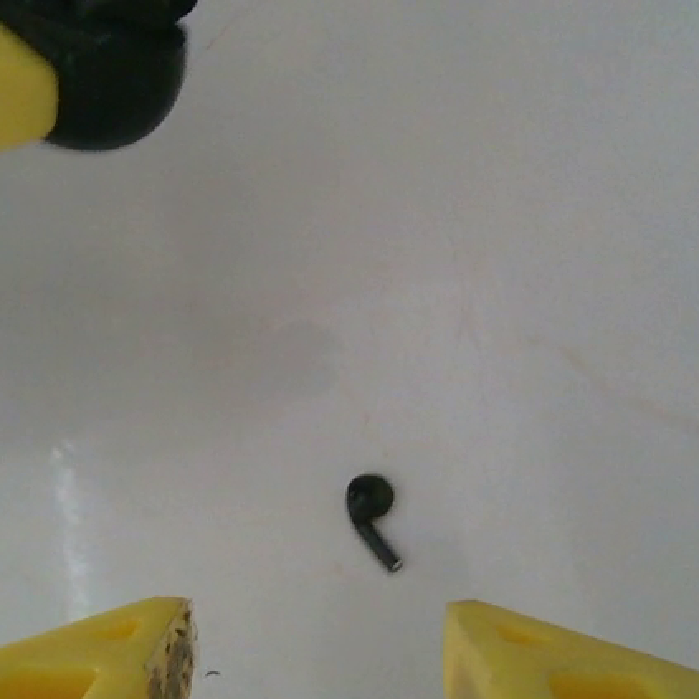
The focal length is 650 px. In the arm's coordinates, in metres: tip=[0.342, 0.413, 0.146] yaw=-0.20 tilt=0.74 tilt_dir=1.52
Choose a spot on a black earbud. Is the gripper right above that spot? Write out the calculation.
Black earbud: pixel (370, 494)
Spot straight below the gripper: (366, 597)
Error right in the picture ≈ 0.003 m
Error up in the picture ≈ 0.032 m
Picture right, in the arm's axes = (cos(yaw), sin(yaw)) = (cos(-0.20), sin(-0.20)) = (0.980, -0.199)
Picture up, in the arm's axes = (-sin(yaw), cos(yaw)) = (0.199, 0.980)
Move = error right × picture right + error up × picture up = 0.003 × (0.980, -0.199) + 0.032 × (0.199, 0.980) = (0.009, 0.031) m
Goal = tip + move = (0.342, 0.413) + (0.009, 0.031) = (0.351, 0.444) m
Distance to move = √(0.009² + 0.031²) = 0.032 m
Lined up (within 0.02 m)? 0.032 ≥ 0.02, so no
